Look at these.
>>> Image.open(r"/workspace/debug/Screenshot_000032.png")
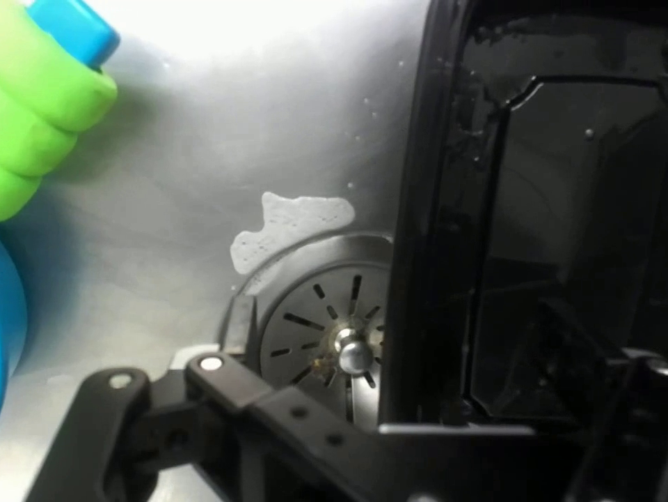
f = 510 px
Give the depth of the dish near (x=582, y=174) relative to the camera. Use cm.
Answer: The camera is 19.0cm from the dish near (x=582, y=174).
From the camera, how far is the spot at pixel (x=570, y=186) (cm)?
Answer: About 19.1cm from the camera.
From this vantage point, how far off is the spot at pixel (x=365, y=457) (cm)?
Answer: 7.9cm from the camera.
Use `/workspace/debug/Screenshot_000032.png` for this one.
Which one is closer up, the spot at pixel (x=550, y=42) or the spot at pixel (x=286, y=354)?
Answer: Should be the spot at pixel (x=550, y=42).
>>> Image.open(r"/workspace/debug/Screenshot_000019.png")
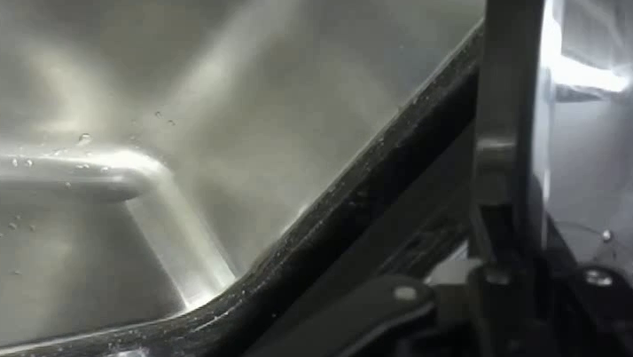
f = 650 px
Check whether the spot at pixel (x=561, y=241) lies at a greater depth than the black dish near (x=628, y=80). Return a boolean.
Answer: False
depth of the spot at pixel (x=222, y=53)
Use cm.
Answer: It's roughly 42.6cm from the lens.
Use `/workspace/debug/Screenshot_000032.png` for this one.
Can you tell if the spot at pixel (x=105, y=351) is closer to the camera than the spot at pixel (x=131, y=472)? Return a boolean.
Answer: False
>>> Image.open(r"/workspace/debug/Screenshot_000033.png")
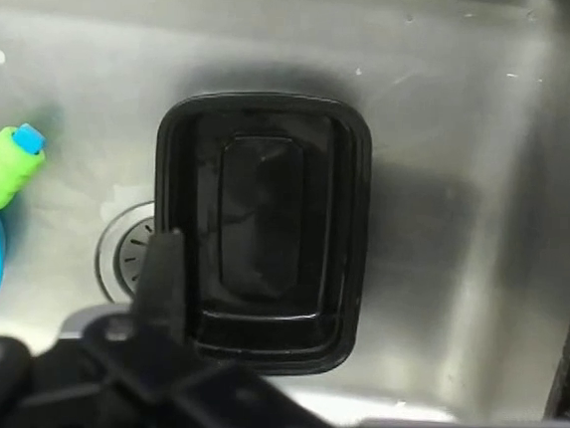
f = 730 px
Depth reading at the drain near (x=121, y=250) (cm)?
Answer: Close to 58.8cm.
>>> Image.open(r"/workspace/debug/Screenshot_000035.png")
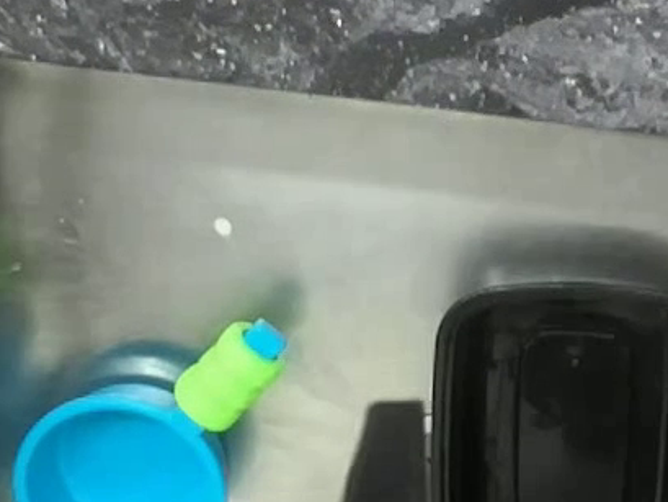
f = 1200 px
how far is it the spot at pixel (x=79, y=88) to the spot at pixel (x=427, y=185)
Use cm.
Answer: The distance is about 18.9cm.
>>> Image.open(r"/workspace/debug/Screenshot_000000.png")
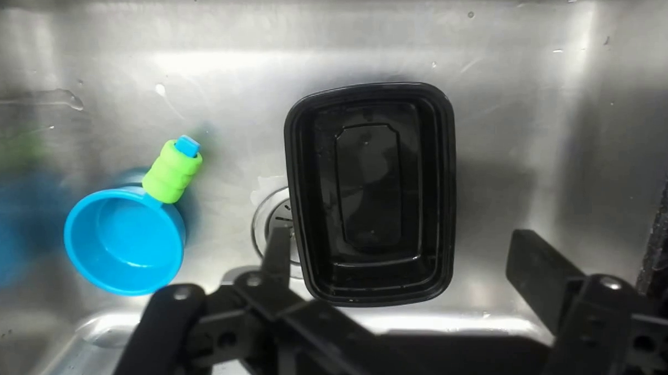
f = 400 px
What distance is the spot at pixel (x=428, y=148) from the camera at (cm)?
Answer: The depth is 39.0cm.
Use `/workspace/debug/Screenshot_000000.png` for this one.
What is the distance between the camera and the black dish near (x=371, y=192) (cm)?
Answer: That's 42.4cm.
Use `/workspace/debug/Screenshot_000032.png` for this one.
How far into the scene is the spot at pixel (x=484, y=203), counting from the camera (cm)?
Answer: Roughly 18.9cm from the viewpoint.
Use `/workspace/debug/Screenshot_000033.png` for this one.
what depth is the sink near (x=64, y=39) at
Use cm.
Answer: 51.7cm from the camera.
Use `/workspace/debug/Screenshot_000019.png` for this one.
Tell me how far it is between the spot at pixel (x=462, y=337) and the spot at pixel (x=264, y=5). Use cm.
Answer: Somewhere around 32.4cm.
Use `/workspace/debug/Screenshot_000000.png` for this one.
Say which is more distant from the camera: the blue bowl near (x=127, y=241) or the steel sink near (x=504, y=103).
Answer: The farther one is the blue bowl.
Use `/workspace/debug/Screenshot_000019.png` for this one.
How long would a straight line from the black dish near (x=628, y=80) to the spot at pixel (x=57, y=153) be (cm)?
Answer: 34.9cm or so.
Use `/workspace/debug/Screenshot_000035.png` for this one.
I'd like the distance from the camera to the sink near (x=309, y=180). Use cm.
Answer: Roughly 66.2cm.
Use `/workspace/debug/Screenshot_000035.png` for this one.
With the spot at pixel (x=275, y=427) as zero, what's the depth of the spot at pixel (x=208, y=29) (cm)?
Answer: Close to -20.9cm.
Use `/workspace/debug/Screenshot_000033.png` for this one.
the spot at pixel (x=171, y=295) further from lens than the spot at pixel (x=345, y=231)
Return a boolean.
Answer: False
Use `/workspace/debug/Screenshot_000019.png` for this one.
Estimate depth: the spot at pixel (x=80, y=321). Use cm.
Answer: That's 38.2cm.
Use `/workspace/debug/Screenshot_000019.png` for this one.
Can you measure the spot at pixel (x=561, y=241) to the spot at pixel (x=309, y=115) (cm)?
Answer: Around 28.4cm, point to point.
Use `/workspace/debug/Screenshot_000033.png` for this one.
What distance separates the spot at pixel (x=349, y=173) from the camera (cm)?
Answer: Around 52.8cm.
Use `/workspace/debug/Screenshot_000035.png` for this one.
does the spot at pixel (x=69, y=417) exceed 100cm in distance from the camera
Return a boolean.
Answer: False
